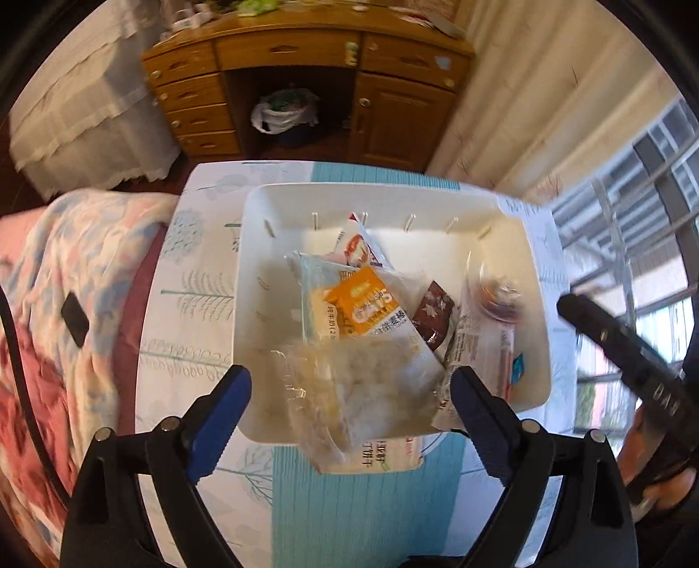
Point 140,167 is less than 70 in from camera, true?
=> yes
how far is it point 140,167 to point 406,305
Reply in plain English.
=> It's about 55.9 in.
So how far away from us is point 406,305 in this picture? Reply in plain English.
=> Roughly 9.9 in from the viewpoint.
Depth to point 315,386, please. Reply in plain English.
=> Around 7.8 in.
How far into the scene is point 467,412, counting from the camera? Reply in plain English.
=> I'd say 3.7 in.
